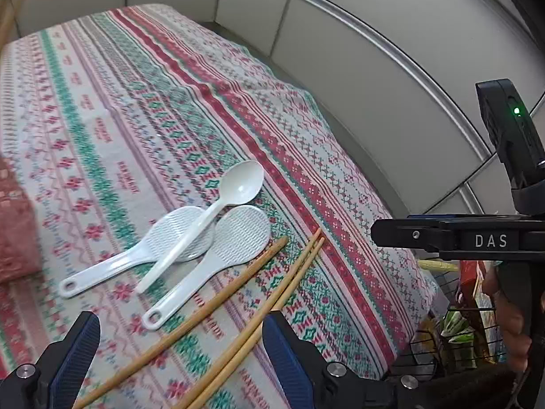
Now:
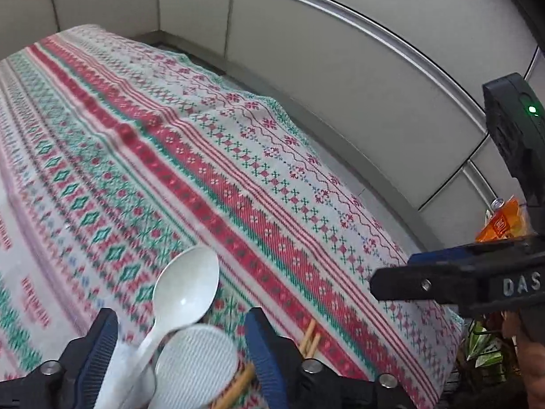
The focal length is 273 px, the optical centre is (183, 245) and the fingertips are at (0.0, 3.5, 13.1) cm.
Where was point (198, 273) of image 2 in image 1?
[251, 175]
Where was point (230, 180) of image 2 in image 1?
[273, 134]
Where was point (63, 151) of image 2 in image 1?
[155, 90]
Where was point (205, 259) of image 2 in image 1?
[256, 168]
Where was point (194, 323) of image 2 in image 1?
[244, 203]
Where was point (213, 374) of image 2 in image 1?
[252, 241]
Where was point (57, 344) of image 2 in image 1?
[142, 205]
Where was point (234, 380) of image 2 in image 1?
[265, 250]
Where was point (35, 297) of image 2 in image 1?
[128, 174]
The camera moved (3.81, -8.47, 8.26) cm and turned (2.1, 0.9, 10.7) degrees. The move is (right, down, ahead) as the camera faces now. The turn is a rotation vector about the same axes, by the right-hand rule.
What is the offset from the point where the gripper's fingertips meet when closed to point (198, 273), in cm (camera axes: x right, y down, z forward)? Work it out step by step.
In image 1: (251, 175)
Lens distortion: small
Corrected for the turn = (251, 175) rotated by (-2.1, -0.9, -10.7) degrees = (233, 175)
Parallax in y = 175 − 273 = -98 px
Pixels from centre = 175 − 245 = -70 px
Depth = (focal length × move down − pixels from centre × move ahead) ÷ parallax = (273 × (-8.47) − (-70) × 8.26) ÷ (-98) = (-2312.31 − (-578.2)) ÷ (-98) = -1734.11 ÷ (-98) = 17.7 cm
Right of the camera = (x − centre x) × depth ÷ focal length = (198 − 183) × 17.7 ÷ 273 = 1.0 cm
Down from the camera = (y − centre y) × depth ÷ focal length = (273 − 245) × 17.7 ÷ 273 = 1.8 cm
Offset = (right, down, depth) − fingertips = (1.0, 1.8, 17.7) − (0.0, 3.5, 13.1) = (1.0, -1.7, 4.6) cm
If I closed now, would that point be between the fingertips? no
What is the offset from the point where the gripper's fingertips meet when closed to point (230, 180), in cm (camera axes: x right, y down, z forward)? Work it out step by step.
In image 1: (273, 134)
Lens distortion: too large to triangulate
Depth ≈ 21.8 cm
Right of the camera ≈ 3.9 cm
Down from the camera ≈ -5.3 cm
Offset = (right, down, depth) − fingertips = (3.9, -5.3, 21.8) − (0.0, 3.5, 13.1) = (3.9, -8.8, 8.7) cm
If I closed now, would that point be between the fingertips? no
